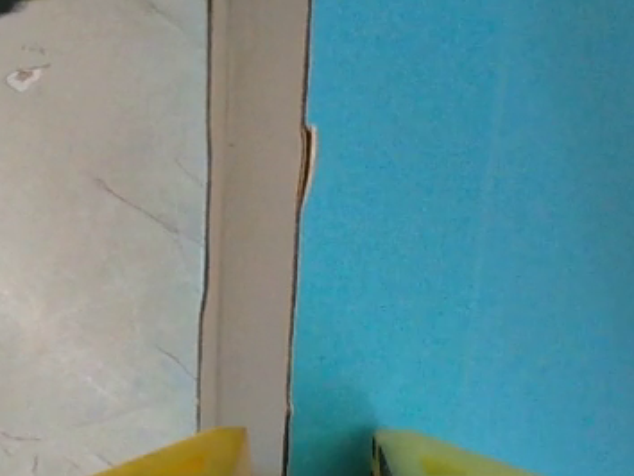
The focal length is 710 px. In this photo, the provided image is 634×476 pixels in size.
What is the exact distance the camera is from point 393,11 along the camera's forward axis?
7.4 cm

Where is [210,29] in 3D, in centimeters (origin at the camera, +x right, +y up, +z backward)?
(-2.8, 5.5, -18.1)

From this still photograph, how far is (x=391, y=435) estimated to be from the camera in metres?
0.087

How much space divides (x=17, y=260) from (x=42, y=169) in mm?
27

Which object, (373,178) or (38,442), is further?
(38,442)

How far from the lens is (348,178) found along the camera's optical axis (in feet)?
0.249

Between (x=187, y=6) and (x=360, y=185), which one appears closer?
(x=360, y=185)

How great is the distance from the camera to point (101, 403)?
20.8 cm

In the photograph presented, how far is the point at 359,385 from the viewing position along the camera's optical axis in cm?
8.3

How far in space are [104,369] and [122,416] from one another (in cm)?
1.6

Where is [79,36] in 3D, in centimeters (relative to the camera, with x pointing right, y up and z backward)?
(-6.1, 5.2, -17.7)

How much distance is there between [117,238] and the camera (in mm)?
194

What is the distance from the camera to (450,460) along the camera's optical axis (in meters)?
0.081

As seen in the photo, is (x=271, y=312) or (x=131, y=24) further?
(x=271, y=312)

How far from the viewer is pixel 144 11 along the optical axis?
0.583 feet

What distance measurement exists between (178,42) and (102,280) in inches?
2.73

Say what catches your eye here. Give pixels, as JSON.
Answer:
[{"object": "box", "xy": [541, 127]}]

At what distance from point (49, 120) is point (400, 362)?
13.4 centimetres
